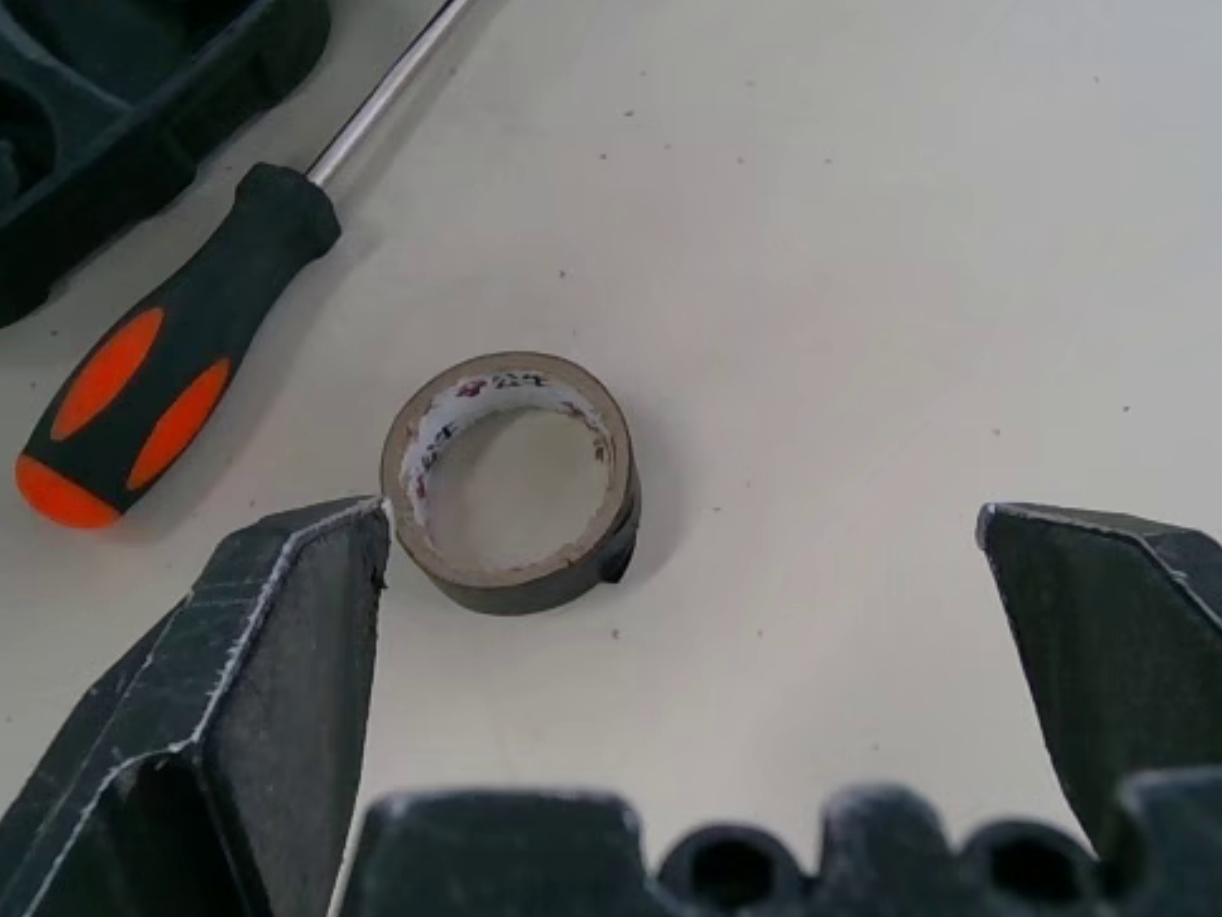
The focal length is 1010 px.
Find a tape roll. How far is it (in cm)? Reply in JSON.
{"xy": [498, 382], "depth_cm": 21.1}
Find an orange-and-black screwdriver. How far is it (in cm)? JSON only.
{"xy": [140, 400], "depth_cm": 20.8}
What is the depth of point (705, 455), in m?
0.22
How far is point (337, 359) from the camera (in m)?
0.24
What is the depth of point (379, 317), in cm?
24.1
